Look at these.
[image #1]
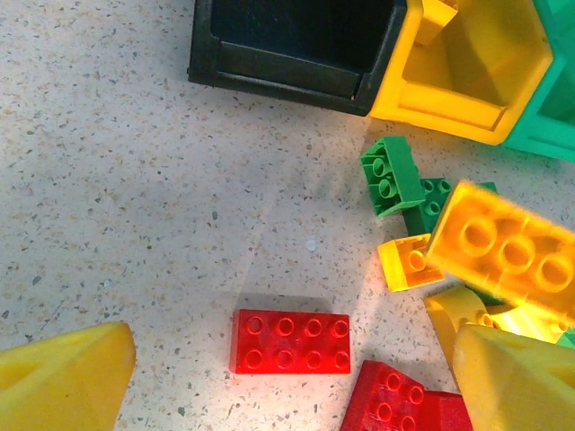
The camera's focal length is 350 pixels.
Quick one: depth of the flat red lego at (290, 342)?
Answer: ~18.2 centimeters
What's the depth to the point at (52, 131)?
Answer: ~19.5 centimeters
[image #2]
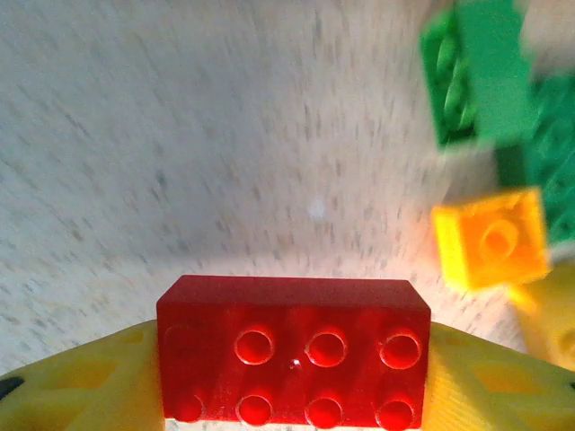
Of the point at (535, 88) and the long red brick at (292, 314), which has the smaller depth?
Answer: the long red brick at (292, 314)
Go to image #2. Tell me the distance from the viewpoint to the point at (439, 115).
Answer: ~13.9 centimeters
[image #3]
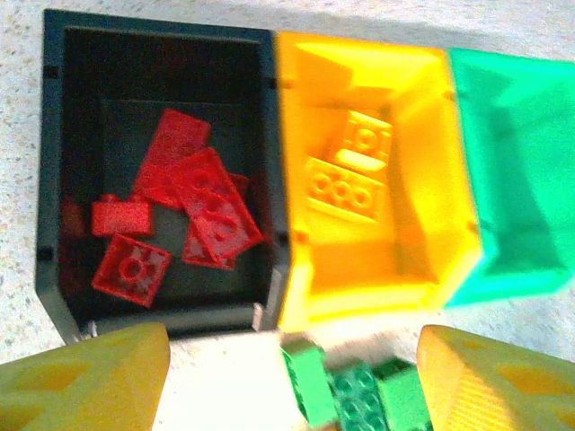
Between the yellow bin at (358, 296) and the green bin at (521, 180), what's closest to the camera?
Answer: the yellow bin
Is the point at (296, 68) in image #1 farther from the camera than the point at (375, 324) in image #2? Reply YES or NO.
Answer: YES
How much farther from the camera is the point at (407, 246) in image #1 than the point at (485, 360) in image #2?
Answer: 15.6 centimeters
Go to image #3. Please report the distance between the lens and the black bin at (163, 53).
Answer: ~20.3 centimeters
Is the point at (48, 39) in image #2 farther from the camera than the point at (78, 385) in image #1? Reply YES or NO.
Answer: YES
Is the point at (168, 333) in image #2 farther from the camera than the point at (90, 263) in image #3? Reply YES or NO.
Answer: NO
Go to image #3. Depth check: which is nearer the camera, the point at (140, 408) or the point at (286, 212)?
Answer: the point at (140, 408)
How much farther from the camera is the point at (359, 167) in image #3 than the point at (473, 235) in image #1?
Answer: 13.0 centimeters
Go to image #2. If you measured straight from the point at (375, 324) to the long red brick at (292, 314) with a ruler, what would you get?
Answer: ~1.8 centimeters
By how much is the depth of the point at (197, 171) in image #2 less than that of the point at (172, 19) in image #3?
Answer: 13.2 centimeters
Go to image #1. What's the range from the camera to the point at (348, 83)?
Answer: ~22.5 centimeters
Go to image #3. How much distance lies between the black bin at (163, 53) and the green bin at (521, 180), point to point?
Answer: ~30.5 centimeters
